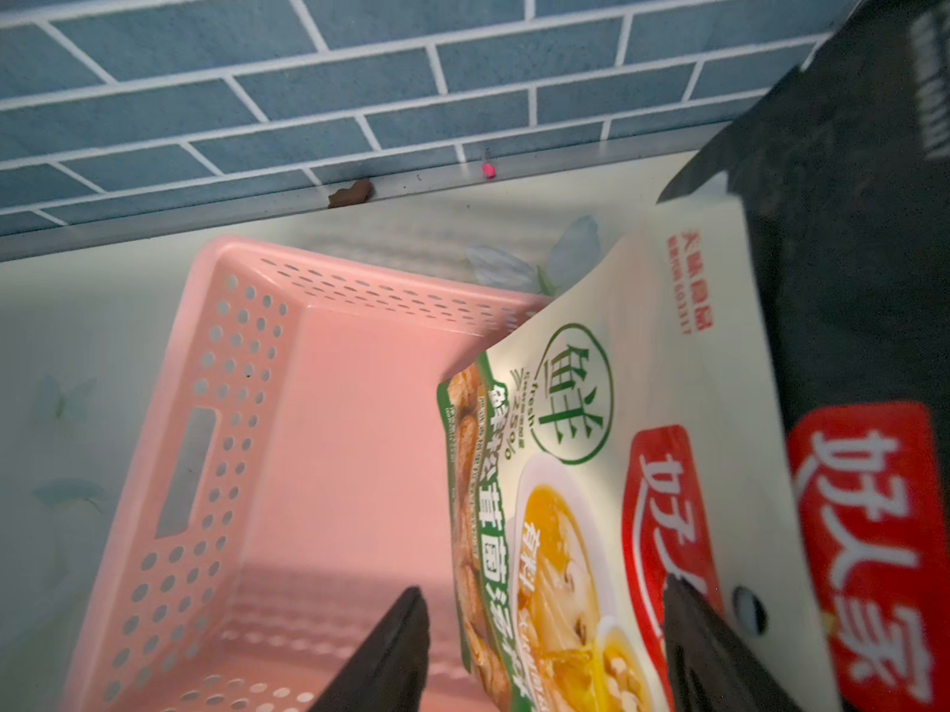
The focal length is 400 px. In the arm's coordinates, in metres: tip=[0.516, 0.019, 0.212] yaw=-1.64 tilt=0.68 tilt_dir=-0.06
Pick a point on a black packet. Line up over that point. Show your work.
Black packet: at (887, 311)
Spot straight below the gripper: (539, 556)
Gap right in the picture ≈ 0.058 m
Gap up in the picture ≈ 0.052 m
Picture right, in the arm's axes = (cos(yaw), sin(yaw)) = (cos(-1.64), sin(-1.64)) = (-0.069, -0.998)
Picture up, in the arm's axes = (-sin(yaw), cos(yaw)) = (0.998, -0.069)
Move = gap right * picture right + gap up * picture up = 0.058 * (-0.069, -0.998) + 0.052 * (0.998, -0.069) = (0.048, -0.061) m
Goal = tip + move = (0.516, 0.019) + (0.048, -0.061) = (0.564, -0.042) m
Length of the move = sqrt(0.048^2 + (-0.061)^2) = 0.078 m
Lined up to begin with (within 0.02 m)? 0.078 >= 0.02, so no
